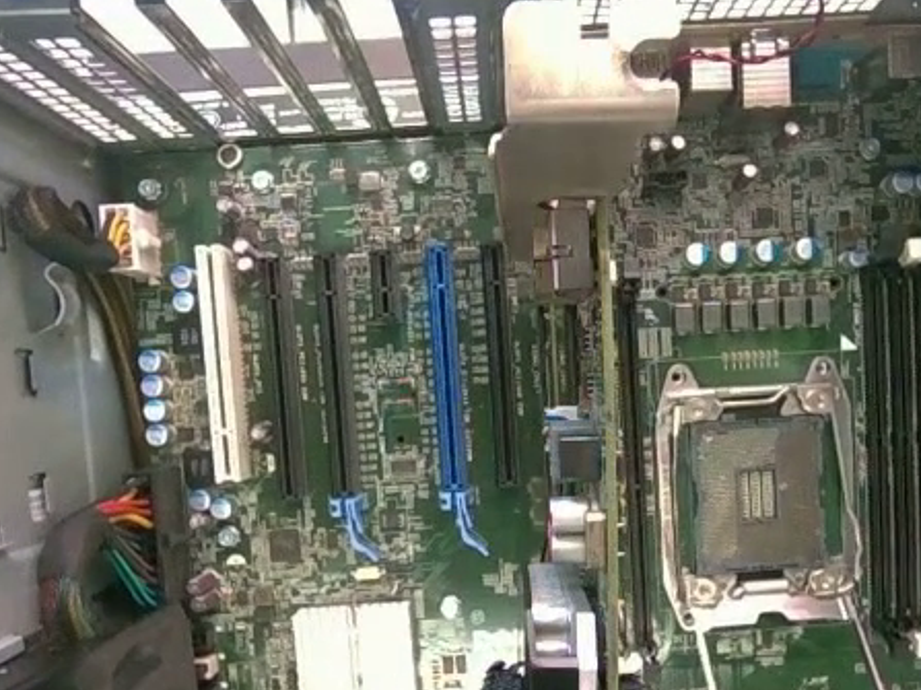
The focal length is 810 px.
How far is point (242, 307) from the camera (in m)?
0.303
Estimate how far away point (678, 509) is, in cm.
31.3
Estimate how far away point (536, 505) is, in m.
0.311
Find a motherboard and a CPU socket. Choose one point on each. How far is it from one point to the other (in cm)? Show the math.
Motherboard: pixel (369, 392), depth ≈ 30.7 cm
CPU socket: pixel (748, 454), depth ≈ 31.1 cm
Difference across the image ≈ 14.6 cm
Depth difference = 31.1 - 30.7 = 0.4 cm
Distance = sqrt(difference across the image^2 + depth difference^2) = sqrt(14.6^2 + 0.4^2) = 14.6 cm
